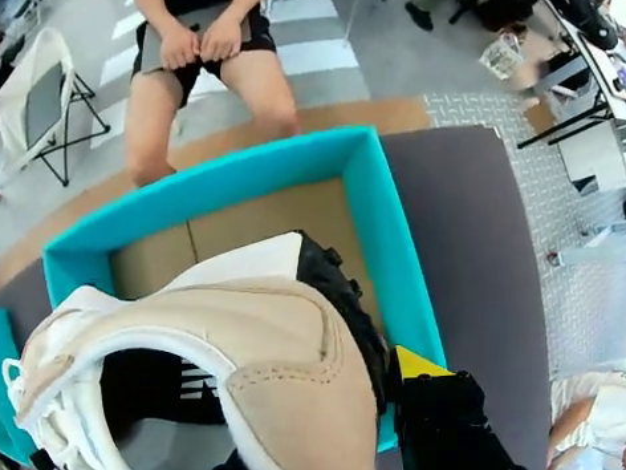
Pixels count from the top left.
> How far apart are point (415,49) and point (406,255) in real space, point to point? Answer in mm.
1613 millimeters
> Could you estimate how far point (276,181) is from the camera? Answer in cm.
31.3 centimeters
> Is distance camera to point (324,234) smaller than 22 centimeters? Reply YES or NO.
NO
